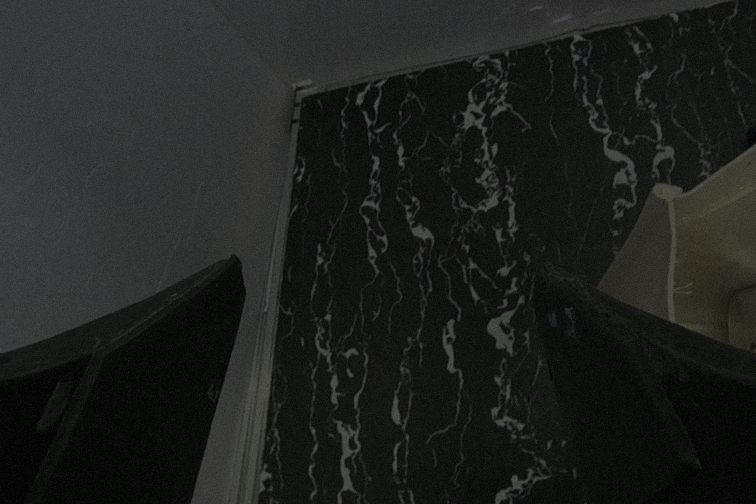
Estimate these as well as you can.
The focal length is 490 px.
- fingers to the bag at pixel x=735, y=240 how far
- Around 260 mm, I'd say.
